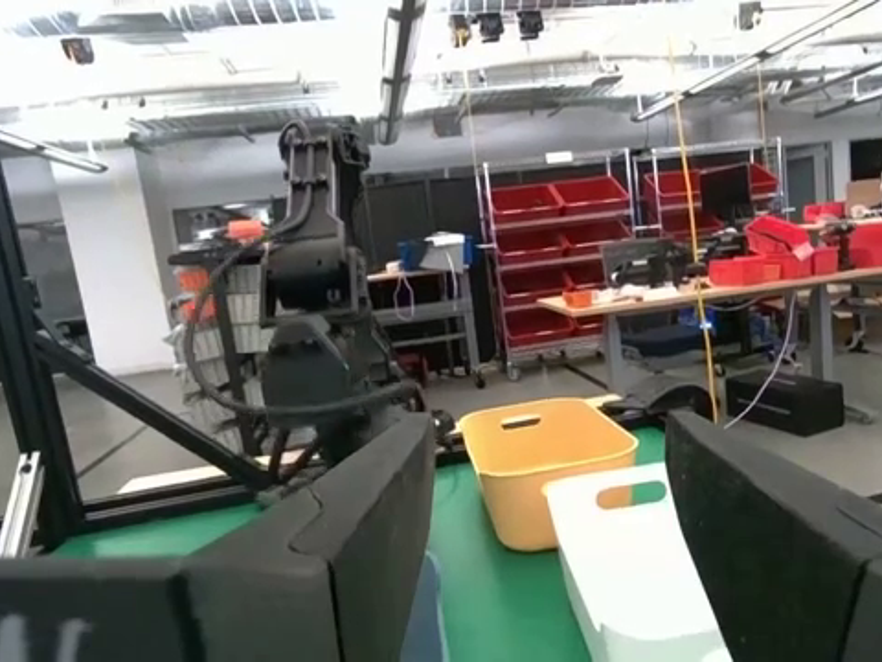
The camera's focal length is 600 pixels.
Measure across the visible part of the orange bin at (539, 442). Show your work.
Real span ~ 14.1 cm
Edge pixels: (482, 490), (636, 439)
Apparent span = sqrt((636 - 482)**2 + (490 - 439)**2) = 162 px
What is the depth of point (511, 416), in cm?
66.5
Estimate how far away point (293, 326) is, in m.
0.411
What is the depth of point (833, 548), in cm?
6.2
